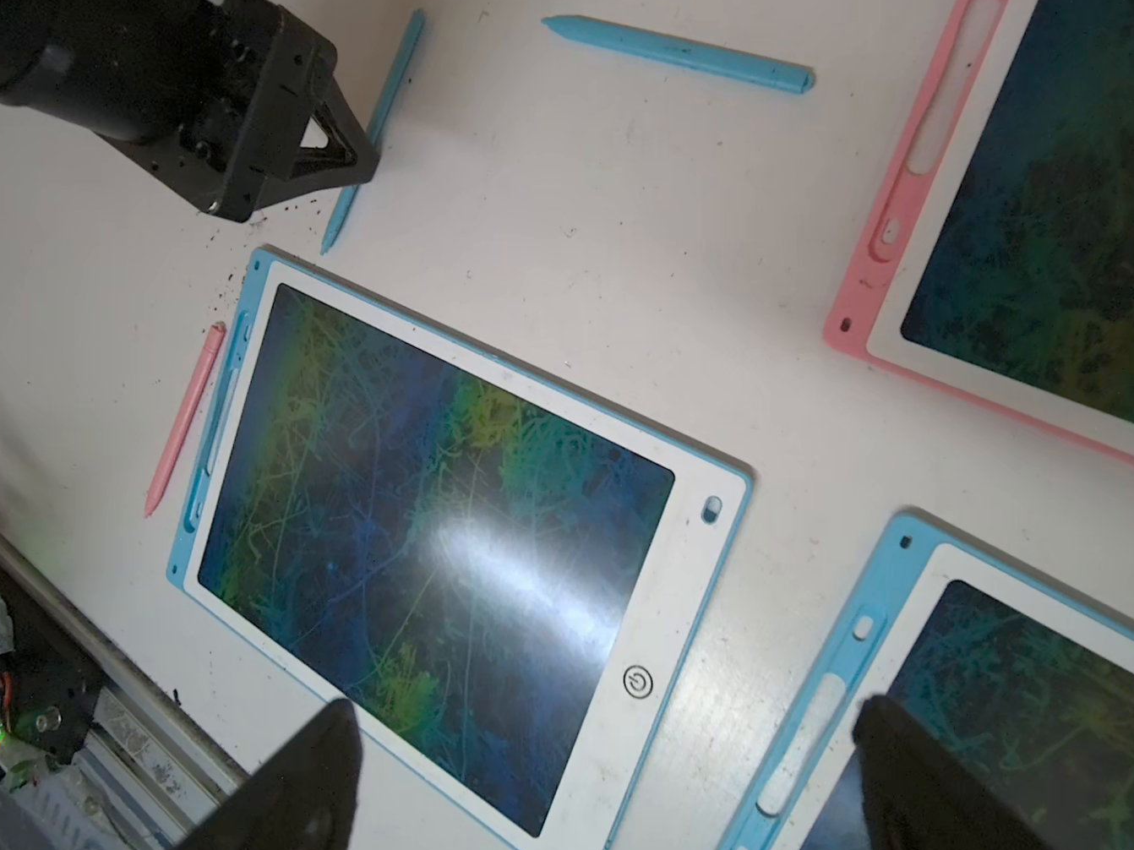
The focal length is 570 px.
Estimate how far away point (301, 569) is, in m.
0.301
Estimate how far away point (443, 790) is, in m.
0.272
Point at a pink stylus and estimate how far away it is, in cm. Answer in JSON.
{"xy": [219, 331], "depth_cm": 32.2}
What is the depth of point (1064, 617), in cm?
19.0
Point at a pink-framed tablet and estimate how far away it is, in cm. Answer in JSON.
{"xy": [1125, 258], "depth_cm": 18.4}
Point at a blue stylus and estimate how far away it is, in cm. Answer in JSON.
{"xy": [776, 74], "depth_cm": 22.2}
